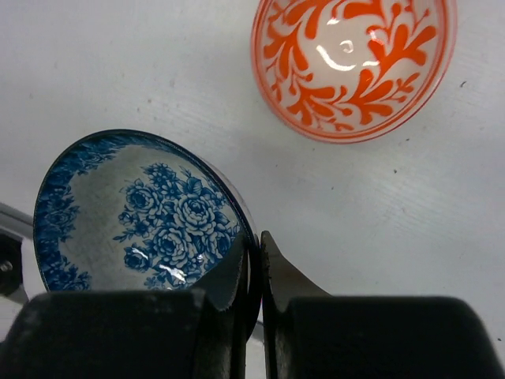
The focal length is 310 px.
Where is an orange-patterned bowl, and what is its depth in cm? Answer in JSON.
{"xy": [346, 69], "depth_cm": 22.0}
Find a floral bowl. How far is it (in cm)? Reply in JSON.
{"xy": [136, 215], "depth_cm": 17.8}
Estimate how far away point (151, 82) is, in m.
0.274
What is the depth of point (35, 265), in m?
0.389
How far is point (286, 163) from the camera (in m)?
0.270
